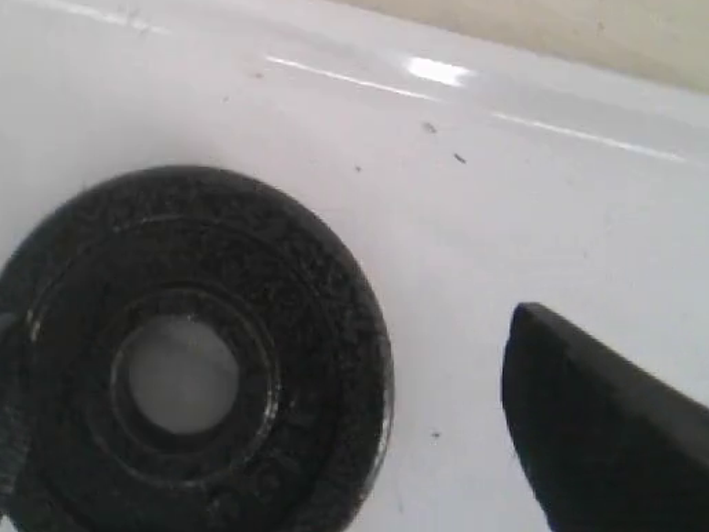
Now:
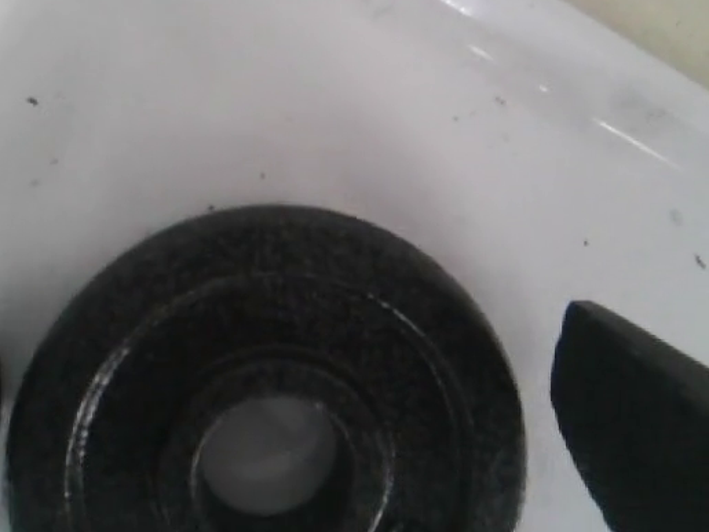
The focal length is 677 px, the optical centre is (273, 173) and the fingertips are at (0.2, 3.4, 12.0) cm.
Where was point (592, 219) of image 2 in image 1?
[362, 150]
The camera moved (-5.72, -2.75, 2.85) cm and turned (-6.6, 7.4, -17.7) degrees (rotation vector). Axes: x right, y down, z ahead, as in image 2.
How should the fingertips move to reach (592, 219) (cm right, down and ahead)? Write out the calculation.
Match in image 1: (362, 150)
Lens distortion: small
With the camera's turn undone = (362, 150) rotated by (6.6, -7.4, 17.7) degrees = (290, 88)
Shift in x = 290 − 592 = -302 px
Pixels from centre = 290 − 273 = 17 px
Depth = (focal length × move right − pixels from centre × move ahead) / shift = (677 × (-5.72) − 17 × 2.85) / (-302) = (-3872.44 − 48.45) / (-302) = -3920.89 / (-302) = 13.0 cm
Right of the camera = (x − centre x) × depth / focal length = (592 − 273) × 13.0 / 677 = 6.1 cm
Down from the camera = (y − centre y) × depth / focal length = (219 − 173) × 13.0 / 677 = 0.9 cm
From the fingertips = (right, down, depth) − fingertips = (6.1, 0.9, 13.0) − (0.2, 3.4, 12.0) = (5.9, -2.5, 1.0) cm
If I closed now, would that point be between the fingertips? no
